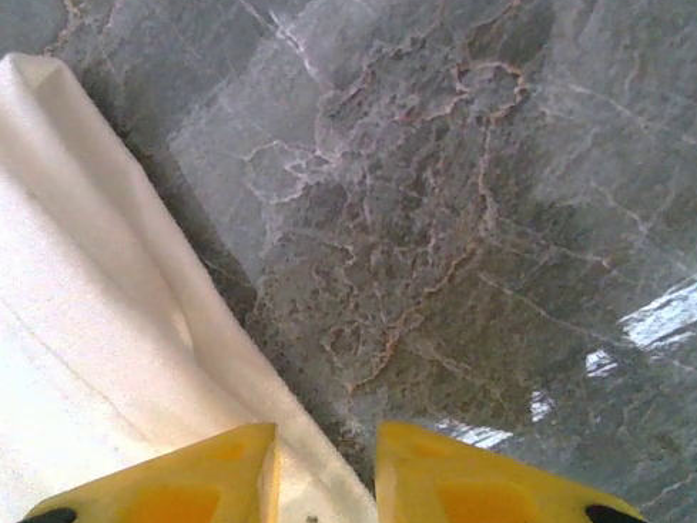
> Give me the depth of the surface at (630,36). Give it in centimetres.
7.7
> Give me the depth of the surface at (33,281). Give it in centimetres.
9.0
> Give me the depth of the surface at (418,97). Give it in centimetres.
8.4
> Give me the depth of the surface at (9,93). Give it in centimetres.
8.3
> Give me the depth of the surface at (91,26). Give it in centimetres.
8.9
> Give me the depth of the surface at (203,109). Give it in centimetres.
9.0
